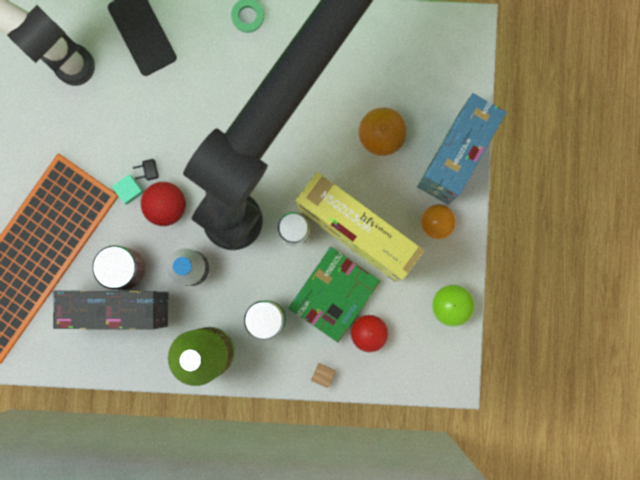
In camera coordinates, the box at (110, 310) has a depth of 2.11 m.
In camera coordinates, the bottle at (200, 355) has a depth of 2.00 m.
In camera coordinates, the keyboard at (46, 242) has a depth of 2.29 m.
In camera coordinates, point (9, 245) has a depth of 2.30 m.
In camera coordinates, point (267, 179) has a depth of 2.31 m.
